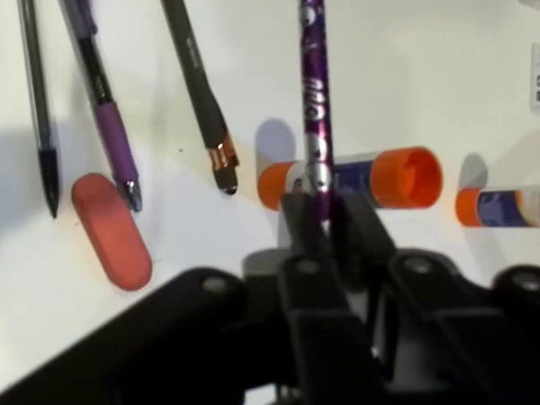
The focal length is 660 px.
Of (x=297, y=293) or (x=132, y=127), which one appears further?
(x=132, y=127)

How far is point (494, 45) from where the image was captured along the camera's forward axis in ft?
1.64

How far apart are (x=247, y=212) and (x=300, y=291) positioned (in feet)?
0.80

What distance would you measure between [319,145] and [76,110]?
17.7 cm

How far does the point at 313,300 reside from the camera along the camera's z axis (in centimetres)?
11.7

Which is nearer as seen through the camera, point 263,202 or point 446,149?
point 263,202

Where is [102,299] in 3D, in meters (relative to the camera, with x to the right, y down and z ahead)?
(-0.081, 0.046, 0.313)

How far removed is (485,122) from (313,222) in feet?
1.22

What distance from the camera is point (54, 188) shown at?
29.5 cm

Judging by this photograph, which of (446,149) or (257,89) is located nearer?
(257,89)

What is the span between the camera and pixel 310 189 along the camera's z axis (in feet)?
0.55

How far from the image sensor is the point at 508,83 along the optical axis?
1.664ft

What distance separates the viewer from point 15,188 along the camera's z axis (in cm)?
28.9

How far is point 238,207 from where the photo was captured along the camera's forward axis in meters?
0.36

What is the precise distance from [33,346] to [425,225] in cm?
26.4

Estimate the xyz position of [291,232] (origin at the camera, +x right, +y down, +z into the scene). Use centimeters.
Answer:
(0.5, 0.7, 15.1)

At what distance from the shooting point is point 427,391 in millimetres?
101

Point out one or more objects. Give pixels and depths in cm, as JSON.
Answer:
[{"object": "dark pen", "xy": [192, 56], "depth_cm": 33.7}, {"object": "pink eraser", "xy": [111, 232], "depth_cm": 30.3}, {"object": "purple pen", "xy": [87, 56], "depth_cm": 30.5}, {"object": "black pencil", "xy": [30, 40], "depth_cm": 29.0}]
